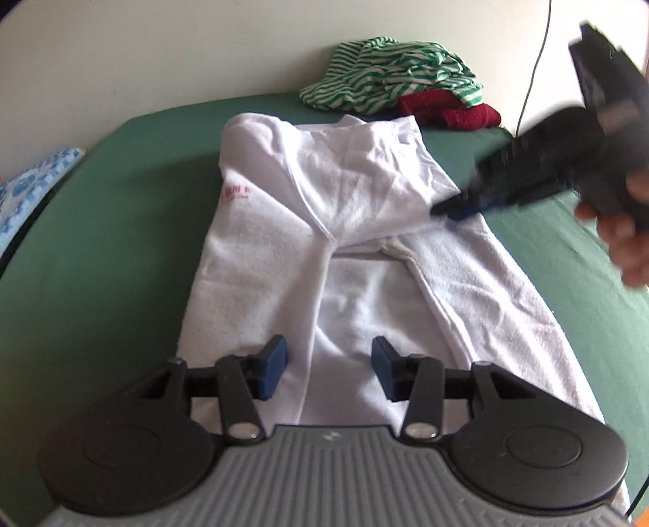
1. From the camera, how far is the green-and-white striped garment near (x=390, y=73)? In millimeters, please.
426 mm
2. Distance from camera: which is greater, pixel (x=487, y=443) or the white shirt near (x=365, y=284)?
the white shirt near (x=365, y=284)
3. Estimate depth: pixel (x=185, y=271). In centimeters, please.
20.7 cm
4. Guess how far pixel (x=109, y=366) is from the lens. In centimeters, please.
14.7 cm
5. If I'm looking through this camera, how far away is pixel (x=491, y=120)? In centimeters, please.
43.5 cm
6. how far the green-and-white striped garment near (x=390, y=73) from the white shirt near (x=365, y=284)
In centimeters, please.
41.6 cm
